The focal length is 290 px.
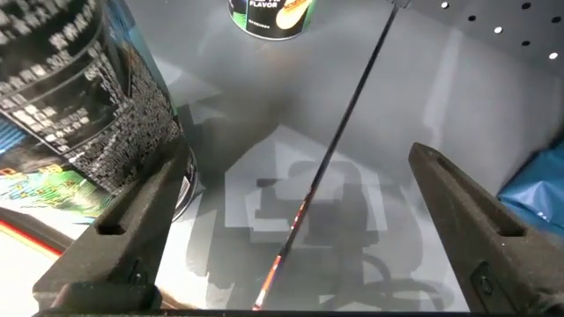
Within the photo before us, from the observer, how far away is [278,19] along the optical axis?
21.4cm

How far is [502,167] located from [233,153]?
0.198 metres

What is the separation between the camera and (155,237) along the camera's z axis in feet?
0.286

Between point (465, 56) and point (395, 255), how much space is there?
195 millimetres

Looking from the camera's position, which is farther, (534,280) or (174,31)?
(174,31)

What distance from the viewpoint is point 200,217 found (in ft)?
0.557

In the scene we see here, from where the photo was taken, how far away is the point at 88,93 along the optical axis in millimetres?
71

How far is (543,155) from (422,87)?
9.6 cm

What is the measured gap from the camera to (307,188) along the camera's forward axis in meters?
0.185

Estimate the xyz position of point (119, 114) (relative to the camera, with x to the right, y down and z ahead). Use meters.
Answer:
(-0.047, -0.013, 0.084)

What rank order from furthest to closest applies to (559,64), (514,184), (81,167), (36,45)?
(559,64) → (514,184) → (81,167) → (36,45)

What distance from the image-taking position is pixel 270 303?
15.4cm

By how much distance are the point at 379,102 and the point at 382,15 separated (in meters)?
0.100

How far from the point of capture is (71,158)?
0.255 ft

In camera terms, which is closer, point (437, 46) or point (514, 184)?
point (514, 184)

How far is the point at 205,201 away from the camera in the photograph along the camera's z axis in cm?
17.4

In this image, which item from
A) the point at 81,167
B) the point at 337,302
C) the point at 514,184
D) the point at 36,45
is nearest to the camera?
the point at 36,45

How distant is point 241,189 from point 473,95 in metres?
0.207

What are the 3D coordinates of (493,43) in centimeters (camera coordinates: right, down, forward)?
(19.3, -10.5, 25.8)

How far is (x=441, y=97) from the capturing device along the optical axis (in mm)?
232

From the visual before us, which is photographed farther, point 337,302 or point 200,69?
point 200,69

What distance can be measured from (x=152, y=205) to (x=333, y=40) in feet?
0.699

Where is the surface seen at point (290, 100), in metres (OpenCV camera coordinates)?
(0.007, -0.043, 0.212)
